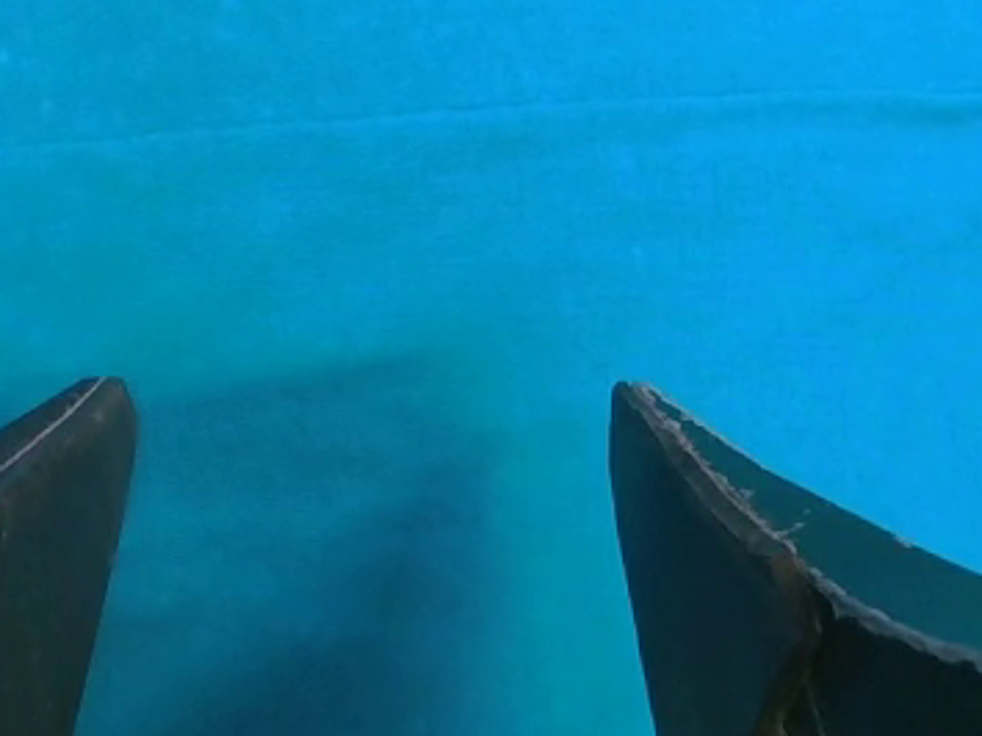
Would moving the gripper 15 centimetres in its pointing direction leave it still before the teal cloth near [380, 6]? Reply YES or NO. NO
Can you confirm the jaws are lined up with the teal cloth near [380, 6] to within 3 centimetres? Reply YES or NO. YES
